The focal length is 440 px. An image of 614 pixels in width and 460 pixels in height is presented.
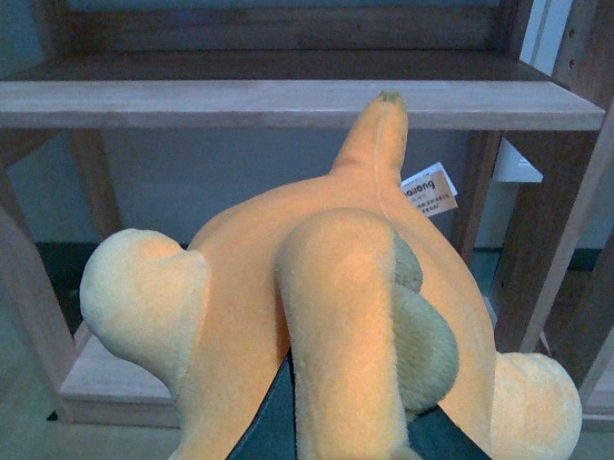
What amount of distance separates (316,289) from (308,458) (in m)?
0.026

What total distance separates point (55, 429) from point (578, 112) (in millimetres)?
811

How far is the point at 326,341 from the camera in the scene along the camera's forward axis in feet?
0.228

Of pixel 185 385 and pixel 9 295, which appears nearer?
pixel 185 385

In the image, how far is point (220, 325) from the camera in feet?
0.424

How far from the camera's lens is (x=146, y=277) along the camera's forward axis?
0.487 feet

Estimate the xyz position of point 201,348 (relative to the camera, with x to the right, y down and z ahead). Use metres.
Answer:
(-0.032, 0.036, 0.132)

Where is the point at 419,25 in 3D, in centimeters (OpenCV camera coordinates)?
(16.9, -30.8, 66.3)

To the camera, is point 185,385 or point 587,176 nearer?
point 185,385

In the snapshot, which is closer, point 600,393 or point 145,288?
point 145,288

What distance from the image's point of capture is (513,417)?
0.496ft

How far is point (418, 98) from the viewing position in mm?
457

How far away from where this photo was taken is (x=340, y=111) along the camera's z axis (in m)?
0.422

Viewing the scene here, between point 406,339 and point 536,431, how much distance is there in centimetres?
12.0

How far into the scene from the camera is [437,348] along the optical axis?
2.66 inches

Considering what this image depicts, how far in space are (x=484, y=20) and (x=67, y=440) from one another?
2.926ft

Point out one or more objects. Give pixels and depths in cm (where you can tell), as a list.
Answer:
- wooden shelf board (271, 102): 44.1 cm
- white label (429, 191)
- yellow-orange plush toy (317, 321): 7.2 cm

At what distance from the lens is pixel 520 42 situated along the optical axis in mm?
607
